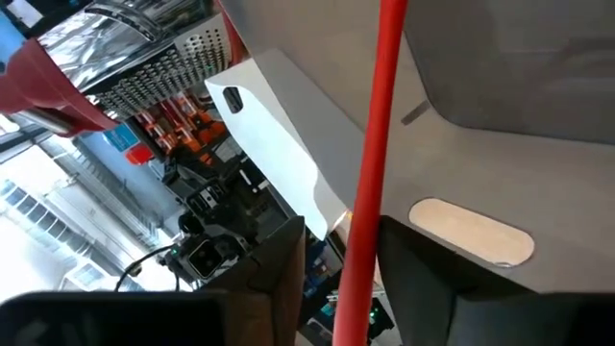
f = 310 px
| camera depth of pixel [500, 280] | 6.1 centimetres |
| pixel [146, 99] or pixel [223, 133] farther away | pixel [223, 133] |
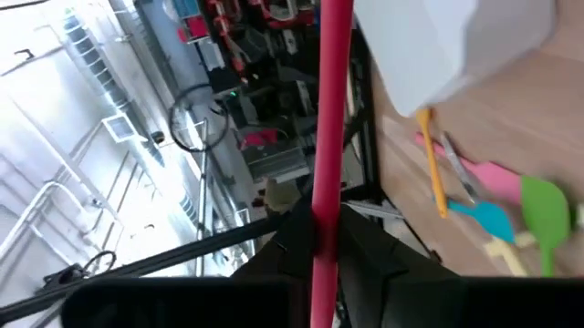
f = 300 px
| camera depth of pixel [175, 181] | 434.0 centimetres |
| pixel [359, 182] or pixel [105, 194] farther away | pixel [105, 194] |
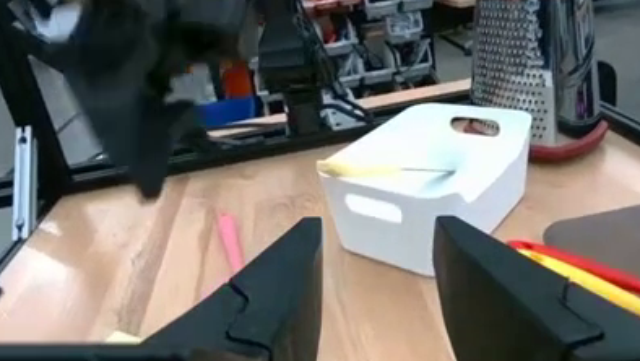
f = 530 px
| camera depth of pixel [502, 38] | 56.9 centimetres |
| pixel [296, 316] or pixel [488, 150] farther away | pixel [488, 150] |
